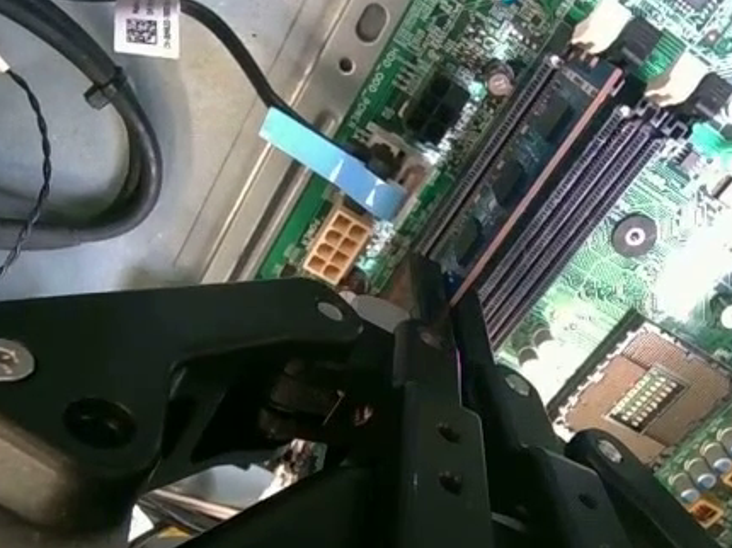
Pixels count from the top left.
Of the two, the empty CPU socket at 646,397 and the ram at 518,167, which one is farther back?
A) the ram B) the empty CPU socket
B)

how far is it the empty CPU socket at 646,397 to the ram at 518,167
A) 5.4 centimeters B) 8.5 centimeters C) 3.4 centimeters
B)

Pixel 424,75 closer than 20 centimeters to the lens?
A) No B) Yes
B)

